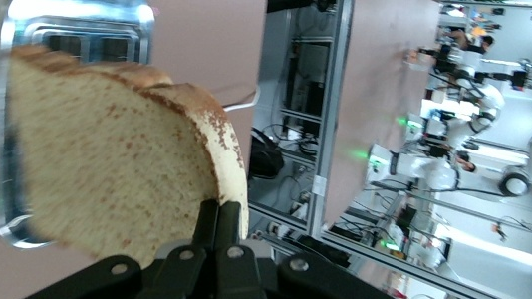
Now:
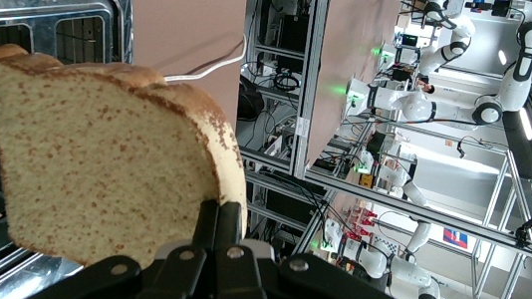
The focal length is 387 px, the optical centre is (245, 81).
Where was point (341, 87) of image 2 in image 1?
[362, 151]
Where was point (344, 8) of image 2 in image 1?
[361, 73]
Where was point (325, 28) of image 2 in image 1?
[341, 90]
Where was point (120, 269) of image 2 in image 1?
on the gripper
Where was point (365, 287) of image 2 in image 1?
on the gripper
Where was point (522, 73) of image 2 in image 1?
out of view
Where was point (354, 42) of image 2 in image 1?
[374, 107]
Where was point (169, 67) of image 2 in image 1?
hidden
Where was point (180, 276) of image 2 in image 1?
on the gripper
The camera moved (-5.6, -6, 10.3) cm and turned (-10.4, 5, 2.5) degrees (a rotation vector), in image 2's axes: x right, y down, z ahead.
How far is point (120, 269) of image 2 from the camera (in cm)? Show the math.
Same point in image 1: it moves with the camera, so can't triangulate
Depth by eye: about 10.8 cm
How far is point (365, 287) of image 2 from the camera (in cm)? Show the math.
Same point in image 1: it moves with the camera, so can't triangulate
Depth by eye: about 9.9 cm
